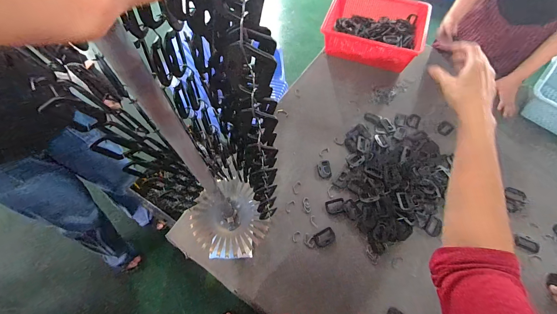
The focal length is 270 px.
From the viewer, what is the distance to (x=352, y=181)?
33.94 inches

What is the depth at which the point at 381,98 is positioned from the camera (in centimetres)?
103.1

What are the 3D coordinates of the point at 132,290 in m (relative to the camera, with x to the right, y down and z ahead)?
(-0.681, 0.621, 1.268)

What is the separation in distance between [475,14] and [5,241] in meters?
2.226

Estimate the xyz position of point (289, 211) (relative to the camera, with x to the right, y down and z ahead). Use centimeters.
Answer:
(3.4, 16.5, 82.2)

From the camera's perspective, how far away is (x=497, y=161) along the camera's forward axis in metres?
0.362

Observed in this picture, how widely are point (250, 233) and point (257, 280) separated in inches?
5.15

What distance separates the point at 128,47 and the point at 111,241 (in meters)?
1.191

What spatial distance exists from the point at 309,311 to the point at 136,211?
98.6 centimetres

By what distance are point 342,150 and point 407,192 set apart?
0.781 ft

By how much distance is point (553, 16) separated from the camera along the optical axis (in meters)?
0.824

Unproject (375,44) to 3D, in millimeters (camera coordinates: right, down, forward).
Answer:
(365, -420, 1019)

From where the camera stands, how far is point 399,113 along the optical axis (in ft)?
3.314

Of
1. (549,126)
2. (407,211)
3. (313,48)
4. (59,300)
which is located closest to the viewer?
(407,211)

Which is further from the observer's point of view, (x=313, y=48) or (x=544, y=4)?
(x=313, y=48)

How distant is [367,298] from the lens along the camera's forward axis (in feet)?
2.341

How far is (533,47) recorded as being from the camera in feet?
2.995

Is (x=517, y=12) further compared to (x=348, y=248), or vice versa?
(x=517, y=12)

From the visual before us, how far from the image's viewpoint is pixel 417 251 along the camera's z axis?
2.470 feet

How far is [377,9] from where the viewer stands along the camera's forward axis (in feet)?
3.886

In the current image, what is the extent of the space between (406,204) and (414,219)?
46mm

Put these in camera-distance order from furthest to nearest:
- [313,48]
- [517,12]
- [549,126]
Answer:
[313,48] → [549,126] → [517,12]
